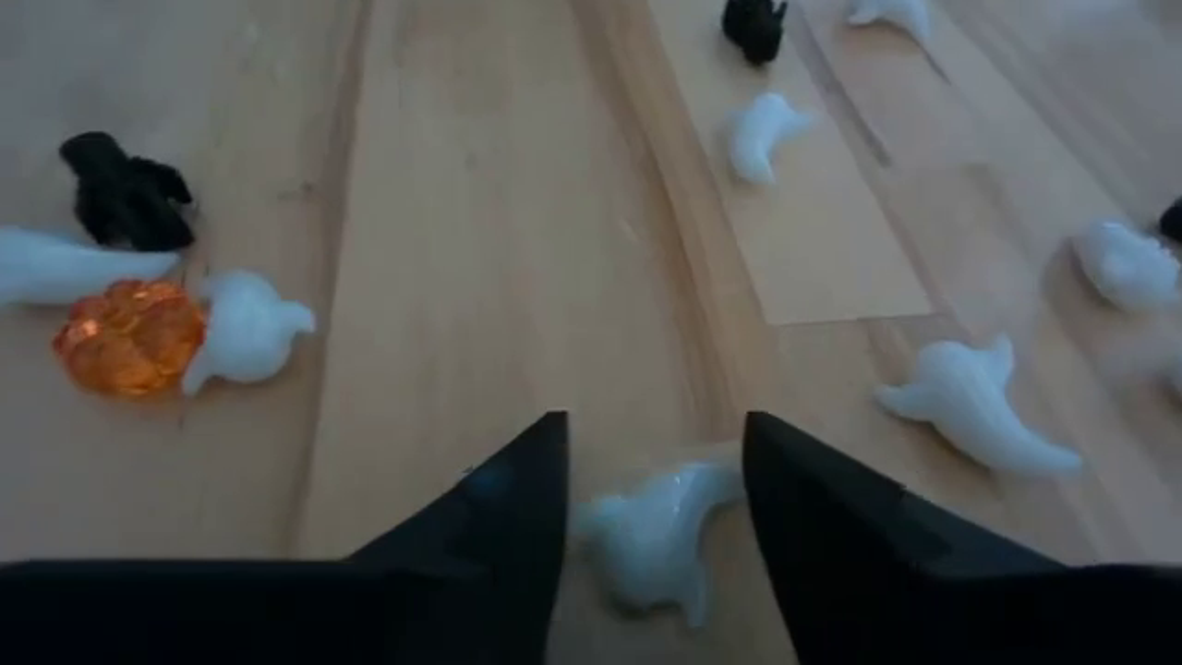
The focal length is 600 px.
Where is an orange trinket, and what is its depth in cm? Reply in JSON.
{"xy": [130, 340], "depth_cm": 10.6}
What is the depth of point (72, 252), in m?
0.114
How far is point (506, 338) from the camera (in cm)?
11.7
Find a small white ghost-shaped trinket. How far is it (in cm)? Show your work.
Pixel: (950, 398)
Edge pixels: (929, 346), (1003, 470)
Size in the image = sqrt((1003 - 929)^2 + (470 - 346)^2) = 144 px
True size: about 2.6 cm
Distance = focal length * true size / size in the image = 600 * 2.6 / 144 = 10.8 cm
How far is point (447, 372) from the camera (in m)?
0.112
